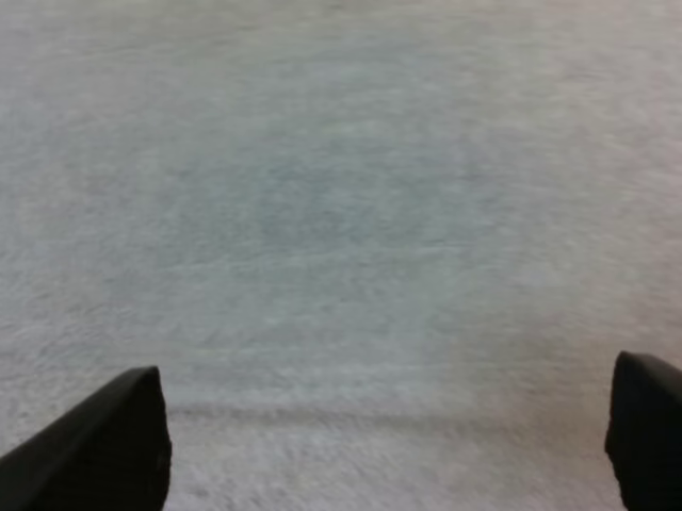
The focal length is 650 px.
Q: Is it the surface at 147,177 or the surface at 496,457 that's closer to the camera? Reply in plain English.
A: For the surface at 147,177 versus the surface at 496,457, closer to the camera is the surface at 496,457.
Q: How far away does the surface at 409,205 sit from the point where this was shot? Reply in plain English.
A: The z-distance from the camera to the surface at 409,205 is 37.7 centimeters.
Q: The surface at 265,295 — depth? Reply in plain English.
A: The distance between the camera and the surface at 265,295 comes out to 38.2 centimeters.
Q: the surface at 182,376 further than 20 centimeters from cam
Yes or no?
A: yes
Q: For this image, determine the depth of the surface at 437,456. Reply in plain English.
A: The camera is separated from the surface at 437,456 by 33.2 centimeters.
